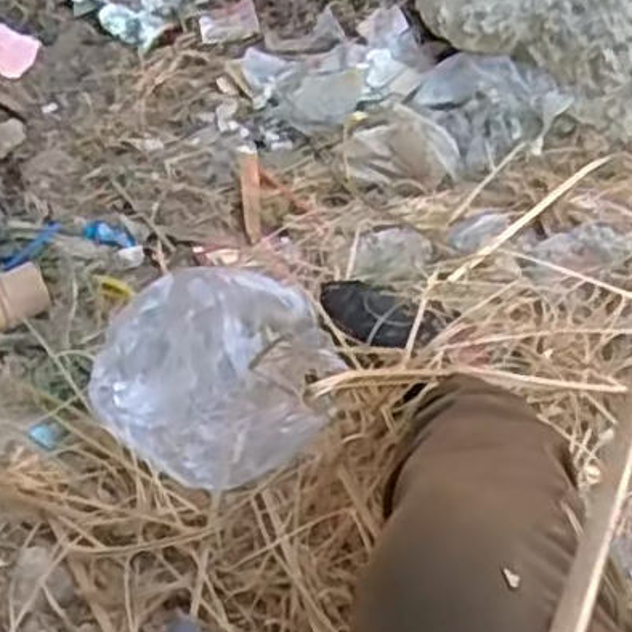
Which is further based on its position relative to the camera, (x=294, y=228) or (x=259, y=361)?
(x=294, y=228)

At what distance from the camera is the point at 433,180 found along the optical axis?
1042mm

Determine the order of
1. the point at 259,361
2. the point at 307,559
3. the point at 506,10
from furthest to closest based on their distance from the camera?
the point at 506,10 > the point at 259,361 > the point at 307,559

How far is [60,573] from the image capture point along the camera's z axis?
743mm

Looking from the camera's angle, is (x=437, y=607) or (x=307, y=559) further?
(x=307, y=559)

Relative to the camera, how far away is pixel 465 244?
98.0 cm

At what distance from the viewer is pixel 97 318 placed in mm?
910

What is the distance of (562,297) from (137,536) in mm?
448

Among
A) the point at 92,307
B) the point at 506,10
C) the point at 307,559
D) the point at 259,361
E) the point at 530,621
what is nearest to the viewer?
the point at 530,621

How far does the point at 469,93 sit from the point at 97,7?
48.4cm

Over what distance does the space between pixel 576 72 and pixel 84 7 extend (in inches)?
23.81

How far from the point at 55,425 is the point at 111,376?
0.076 metres

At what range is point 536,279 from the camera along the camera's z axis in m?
0.928

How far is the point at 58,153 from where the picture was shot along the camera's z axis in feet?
3.443

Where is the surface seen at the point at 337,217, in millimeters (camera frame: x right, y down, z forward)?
(22, -101, 988)

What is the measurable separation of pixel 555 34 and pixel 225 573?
0.666 meters

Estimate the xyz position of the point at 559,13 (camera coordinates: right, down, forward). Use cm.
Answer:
(25.7, -31.9, 102.2)

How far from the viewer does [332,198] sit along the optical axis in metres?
1.042

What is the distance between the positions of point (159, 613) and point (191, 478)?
0.349 feet

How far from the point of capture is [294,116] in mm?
1092

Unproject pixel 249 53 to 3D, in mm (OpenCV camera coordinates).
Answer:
(-79, -310, 1150)

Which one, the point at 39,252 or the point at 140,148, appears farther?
the point at 140,148

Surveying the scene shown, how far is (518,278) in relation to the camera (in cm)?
92.1
